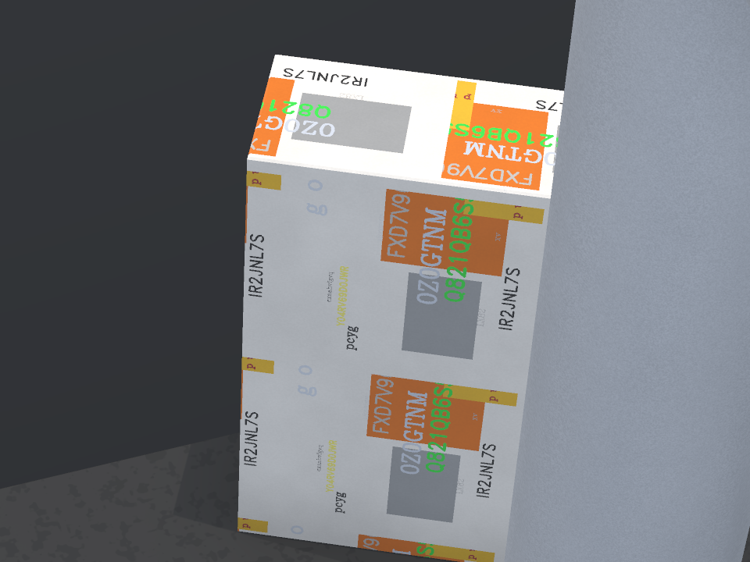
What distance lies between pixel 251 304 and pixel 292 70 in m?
0.087

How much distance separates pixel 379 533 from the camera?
0.919 meters

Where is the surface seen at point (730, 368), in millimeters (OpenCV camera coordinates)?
(88, 21, 570)

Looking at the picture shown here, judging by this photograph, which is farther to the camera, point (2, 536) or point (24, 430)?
point (24, 430)

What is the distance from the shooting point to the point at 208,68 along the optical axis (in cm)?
128.1

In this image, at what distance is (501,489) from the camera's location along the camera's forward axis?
0.892 m

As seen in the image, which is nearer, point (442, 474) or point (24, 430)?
point (442, 474)

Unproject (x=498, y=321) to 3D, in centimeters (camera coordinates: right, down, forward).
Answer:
(4.4, 1.4, 83.1)

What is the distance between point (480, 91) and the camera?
2.717 ft

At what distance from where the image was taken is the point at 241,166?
4.394ft

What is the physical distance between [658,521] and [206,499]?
1.205 feet

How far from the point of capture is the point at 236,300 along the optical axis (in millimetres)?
1412

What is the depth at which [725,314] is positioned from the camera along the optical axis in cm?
55.5

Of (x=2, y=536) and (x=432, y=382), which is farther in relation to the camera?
(x=2, y=536)

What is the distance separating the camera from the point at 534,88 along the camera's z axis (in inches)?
32.73

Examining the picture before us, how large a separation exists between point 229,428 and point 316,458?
0.601m

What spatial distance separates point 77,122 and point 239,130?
0.323 feet

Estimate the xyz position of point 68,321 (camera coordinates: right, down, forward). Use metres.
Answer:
(-0.182, 0.024, 1.373)

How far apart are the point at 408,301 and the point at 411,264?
0.71 inches

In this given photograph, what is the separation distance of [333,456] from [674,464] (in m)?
0.316

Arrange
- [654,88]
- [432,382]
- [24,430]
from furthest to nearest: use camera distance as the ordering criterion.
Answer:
[24,430] > [432,382] > [654,88]

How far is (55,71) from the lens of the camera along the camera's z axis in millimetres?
1243

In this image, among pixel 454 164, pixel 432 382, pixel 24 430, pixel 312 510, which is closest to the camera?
pixel 454 164
